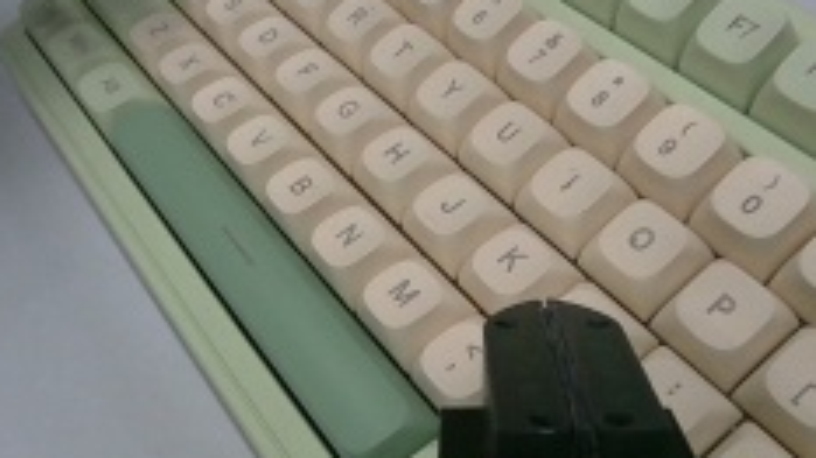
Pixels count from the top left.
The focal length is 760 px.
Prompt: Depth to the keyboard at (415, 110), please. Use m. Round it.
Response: 0.17 m

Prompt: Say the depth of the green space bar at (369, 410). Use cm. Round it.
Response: 13 cm

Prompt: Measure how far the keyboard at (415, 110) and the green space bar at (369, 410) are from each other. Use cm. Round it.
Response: 7 cm

